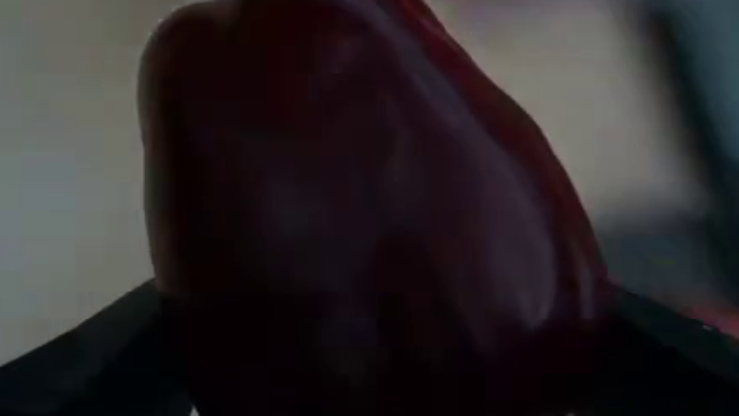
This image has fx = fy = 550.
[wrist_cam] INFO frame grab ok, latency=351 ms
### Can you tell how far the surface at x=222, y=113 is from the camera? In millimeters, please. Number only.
73

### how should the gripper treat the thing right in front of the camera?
Use a gentle, even grip, since its smooth surface could slip or bruise.

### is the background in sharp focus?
No, it's very blurry.

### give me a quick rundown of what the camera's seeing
A glossy dark red, fruit-like object fills most of the view, with dark shapes at the lower left and right that look like gripper fingers. Behind it is a pale area on the left and darker grey-teal shapes on the right, all out of focus. The lighting is dim, so the lower part of the frame is nearly black.

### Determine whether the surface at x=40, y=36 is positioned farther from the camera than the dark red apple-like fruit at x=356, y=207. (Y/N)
Y.

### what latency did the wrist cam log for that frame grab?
The logged latency was 351 ms.

